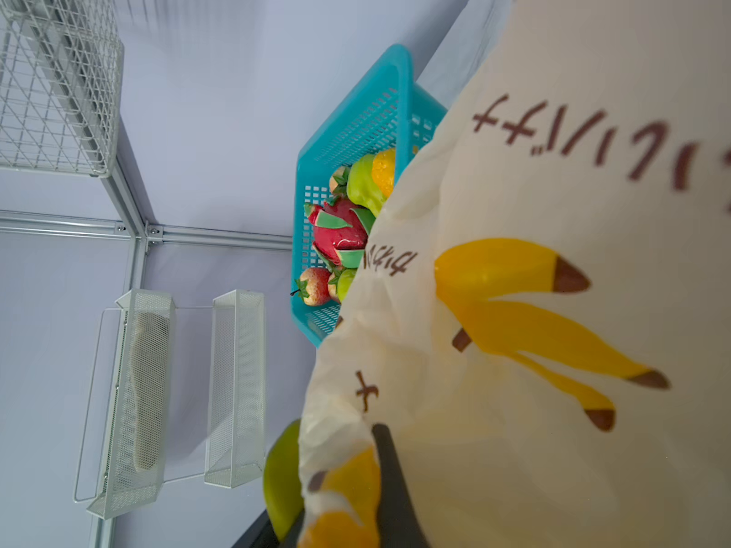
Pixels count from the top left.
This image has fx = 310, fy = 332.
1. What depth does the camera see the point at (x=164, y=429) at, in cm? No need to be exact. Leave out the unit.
54
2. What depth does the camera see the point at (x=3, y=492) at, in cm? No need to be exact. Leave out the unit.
52
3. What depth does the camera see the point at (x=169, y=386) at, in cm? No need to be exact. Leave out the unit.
57
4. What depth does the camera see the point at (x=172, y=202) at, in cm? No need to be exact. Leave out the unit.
63
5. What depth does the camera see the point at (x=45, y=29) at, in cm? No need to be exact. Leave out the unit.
28
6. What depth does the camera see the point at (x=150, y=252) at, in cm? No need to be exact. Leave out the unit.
71
